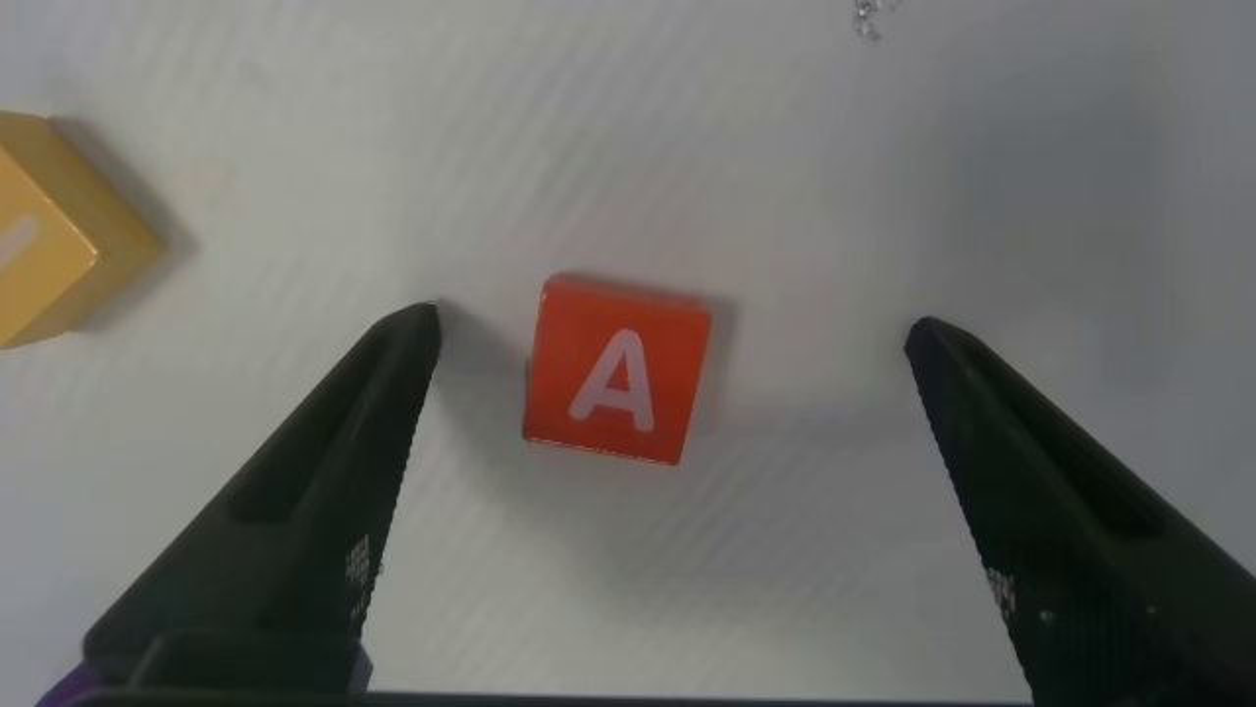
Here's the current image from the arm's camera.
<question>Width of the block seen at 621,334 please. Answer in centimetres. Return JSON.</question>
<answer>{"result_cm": 3.0}</answer>
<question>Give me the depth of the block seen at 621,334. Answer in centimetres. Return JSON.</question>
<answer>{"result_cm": 11.1}</answer>
